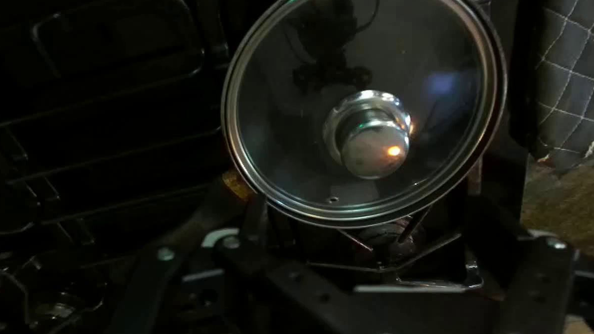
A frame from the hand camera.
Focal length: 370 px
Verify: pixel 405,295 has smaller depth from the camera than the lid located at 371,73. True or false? true
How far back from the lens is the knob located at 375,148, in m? 0.234
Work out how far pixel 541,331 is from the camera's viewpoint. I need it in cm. 7.4
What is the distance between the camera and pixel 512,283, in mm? 91
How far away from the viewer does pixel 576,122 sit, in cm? 35.0
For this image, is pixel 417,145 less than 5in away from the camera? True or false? false
